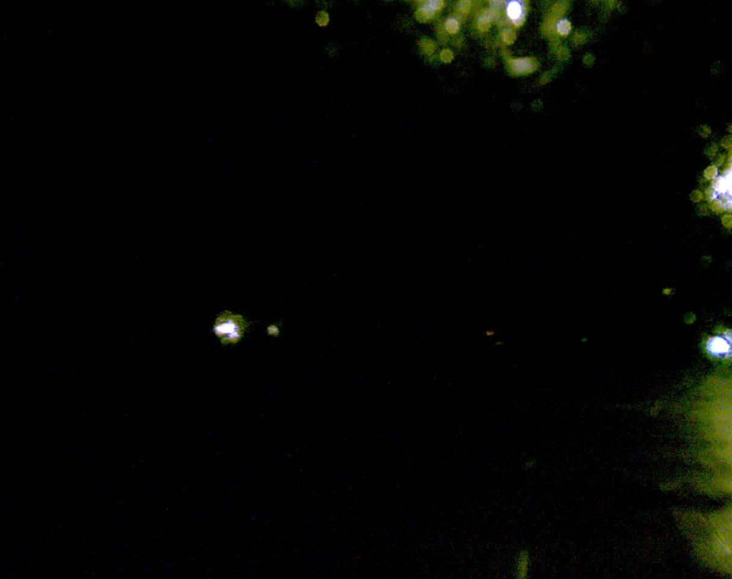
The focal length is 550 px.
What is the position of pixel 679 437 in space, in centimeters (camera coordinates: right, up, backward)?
(570, -233, -741)

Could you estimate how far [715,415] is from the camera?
30.0ft

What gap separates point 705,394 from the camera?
12.7 meters

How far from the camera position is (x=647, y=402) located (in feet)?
38.1

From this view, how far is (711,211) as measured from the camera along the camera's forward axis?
30.1m

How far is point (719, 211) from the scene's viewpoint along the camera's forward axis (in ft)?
97.3

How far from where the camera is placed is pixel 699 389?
1419 centimetres

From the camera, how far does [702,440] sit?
23.1 feet

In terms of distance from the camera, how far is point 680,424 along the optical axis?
8.53 meters

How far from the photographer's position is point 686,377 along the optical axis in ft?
58.3
